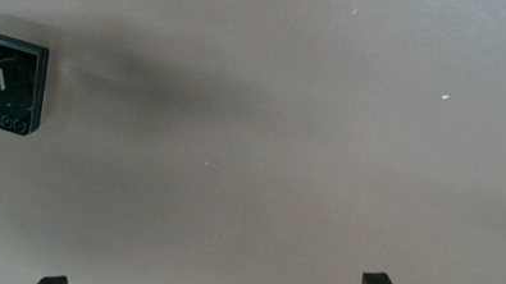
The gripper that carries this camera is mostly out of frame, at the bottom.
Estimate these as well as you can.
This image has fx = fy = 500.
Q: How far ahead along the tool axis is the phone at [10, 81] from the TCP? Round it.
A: 28 cm
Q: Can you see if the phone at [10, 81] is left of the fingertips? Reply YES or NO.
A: YES
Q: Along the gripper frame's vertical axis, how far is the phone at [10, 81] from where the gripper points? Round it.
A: 5 cm up
